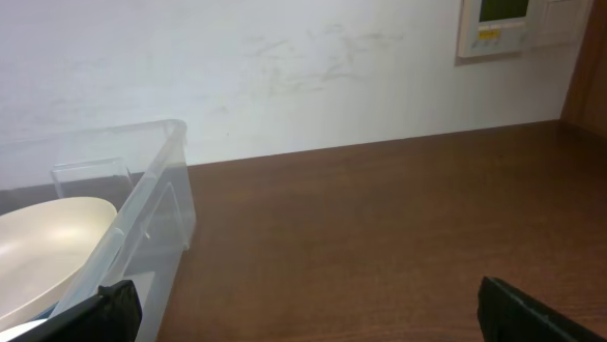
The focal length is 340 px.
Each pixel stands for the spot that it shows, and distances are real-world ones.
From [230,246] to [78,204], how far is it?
7.18 inches

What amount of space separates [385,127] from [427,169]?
13.3 cm

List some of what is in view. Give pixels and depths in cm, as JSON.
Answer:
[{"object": "wall panel", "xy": [500, 20], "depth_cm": 54.6}, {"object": "white wall", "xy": [282, 61], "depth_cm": 56.0}]

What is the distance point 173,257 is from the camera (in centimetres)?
36.6

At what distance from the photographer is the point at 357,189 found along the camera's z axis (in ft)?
1.639

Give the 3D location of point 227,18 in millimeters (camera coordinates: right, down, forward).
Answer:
(-119, -238, 523)

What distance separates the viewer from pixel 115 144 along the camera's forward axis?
16.80 inches

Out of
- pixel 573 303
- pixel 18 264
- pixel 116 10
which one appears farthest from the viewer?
pixel 116 10

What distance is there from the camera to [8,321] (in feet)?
0.759

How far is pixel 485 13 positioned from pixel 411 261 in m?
0.429

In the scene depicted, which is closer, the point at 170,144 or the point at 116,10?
the point at 170,144

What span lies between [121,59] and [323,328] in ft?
1.655

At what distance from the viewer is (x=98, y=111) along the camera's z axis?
0.568 metres

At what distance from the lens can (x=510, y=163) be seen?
1.726 ft

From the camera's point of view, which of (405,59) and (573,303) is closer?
(573,303)

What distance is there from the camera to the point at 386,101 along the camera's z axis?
0.608 m

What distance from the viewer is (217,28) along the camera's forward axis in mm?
528

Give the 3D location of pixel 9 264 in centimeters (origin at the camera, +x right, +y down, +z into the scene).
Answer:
(-31.8, 10.1, 35.6)
